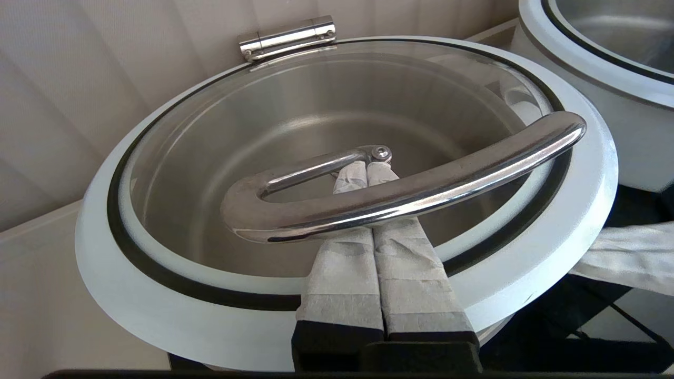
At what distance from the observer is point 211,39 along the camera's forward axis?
39.4cm

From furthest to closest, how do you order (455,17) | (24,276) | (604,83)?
(455,17)
(24,276)
(604,83)

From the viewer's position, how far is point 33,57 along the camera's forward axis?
0.335 metres

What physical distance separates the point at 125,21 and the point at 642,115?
1.638 feet

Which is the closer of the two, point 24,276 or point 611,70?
point 611,70

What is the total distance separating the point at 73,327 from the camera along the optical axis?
1.099 ft

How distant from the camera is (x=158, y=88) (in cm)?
40.2

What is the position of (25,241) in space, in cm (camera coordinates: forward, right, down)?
(40.2, -36.4, 5.4)

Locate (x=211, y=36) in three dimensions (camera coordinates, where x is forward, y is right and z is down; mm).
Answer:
(392, -143, -182)

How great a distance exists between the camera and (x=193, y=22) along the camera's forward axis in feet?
1.231

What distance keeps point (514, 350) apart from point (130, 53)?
0.476 m

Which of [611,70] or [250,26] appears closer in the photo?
[611,70]

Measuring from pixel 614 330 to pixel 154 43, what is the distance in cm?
52.7

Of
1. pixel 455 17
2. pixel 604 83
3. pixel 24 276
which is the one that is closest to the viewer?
pixel 604 83

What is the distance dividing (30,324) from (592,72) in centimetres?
59.0

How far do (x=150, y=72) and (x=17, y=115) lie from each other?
0.451 ft

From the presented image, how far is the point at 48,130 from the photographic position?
37.9 centimetres

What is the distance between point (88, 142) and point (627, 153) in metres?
0.588

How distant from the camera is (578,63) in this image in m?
0.325

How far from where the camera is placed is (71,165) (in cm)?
41.3

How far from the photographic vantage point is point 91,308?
345 millimetres

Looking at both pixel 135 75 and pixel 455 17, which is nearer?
pixel 135 75

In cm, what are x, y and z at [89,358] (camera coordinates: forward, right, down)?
(31.5, -22.7, 14.9)
